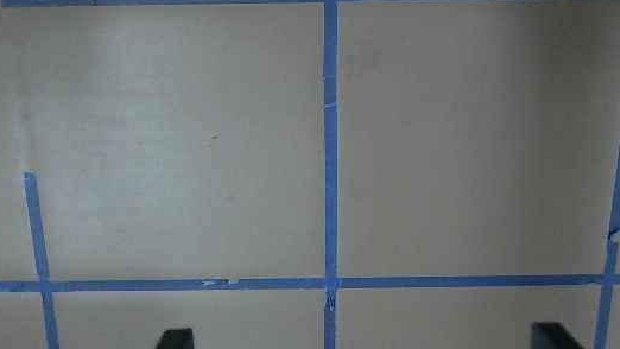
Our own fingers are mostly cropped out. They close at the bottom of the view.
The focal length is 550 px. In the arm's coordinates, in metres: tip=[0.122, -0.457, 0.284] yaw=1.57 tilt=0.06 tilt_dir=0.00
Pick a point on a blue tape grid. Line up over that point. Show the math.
Blue tape grid: pixel (329, 140)
Spot straight below the gripper: (333, 150)
Gap right in the picture ≈ -0.003 m
Gap up in the picture ≈ 0.008 m
Picture right, in the arm's axes = (cos(yaw), sin(yaw)) = (cos(1.57), sin(1.57)) = (0.001, 1.000)
Picture up, in the arm's axes = (-sin(yaw), cos(yaw)) = (-1.000, 0.001)
Move = gap right × picture right + gap up × picture up = -0.003 × (0.001, 1.000) + 0.008 × (-1.000, 0.001) = (-0.008, -0.003) m
Goal = tip + move = (0.122, -0.457) + (-0.008, -0.003) = (0.114, -0.460) m
Distance to move = √((-0.008)² + (-0.003)²) = 0.009 m
Lined up already (within 0.02 m)? 0.009 < 0.02, so yes
